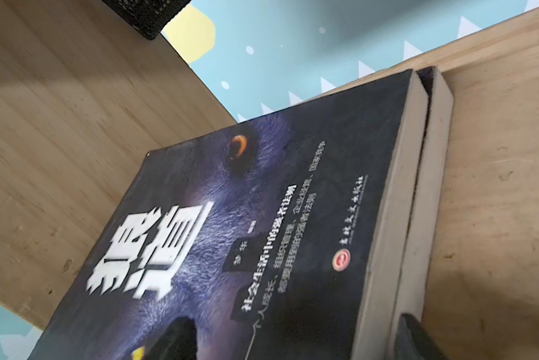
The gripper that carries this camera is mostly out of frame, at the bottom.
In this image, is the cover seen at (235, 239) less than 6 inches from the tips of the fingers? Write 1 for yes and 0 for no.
1
